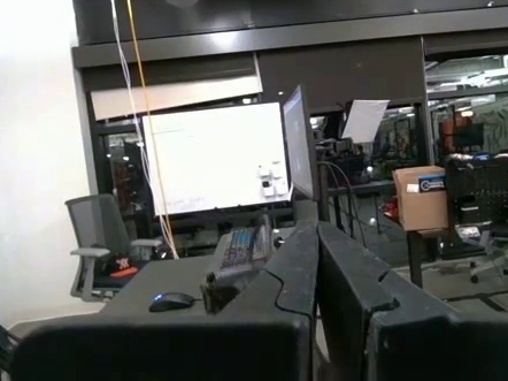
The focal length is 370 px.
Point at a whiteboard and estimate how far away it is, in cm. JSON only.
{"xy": [224, 141], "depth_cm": 320.8}
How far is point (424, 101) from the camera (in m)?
3.452
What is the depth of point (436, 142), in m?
3.541
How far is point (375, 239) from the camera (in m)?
3.553
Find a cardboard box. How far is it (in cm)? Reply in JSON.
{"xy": [421, 180], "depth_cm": 223.9}
